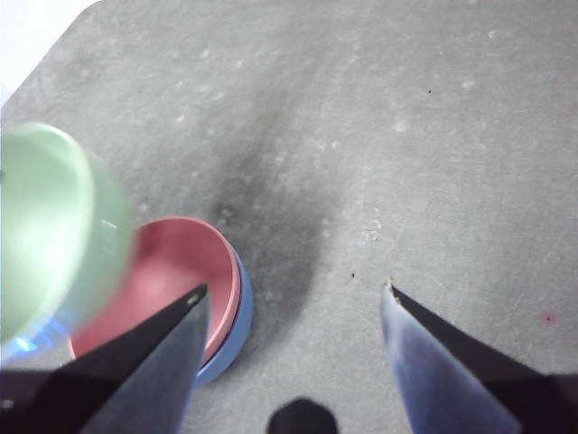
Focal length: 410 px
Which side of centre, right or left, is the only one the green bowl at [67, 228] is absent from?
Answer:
Right
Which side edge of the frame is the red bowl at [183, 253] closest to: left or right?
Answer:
Left
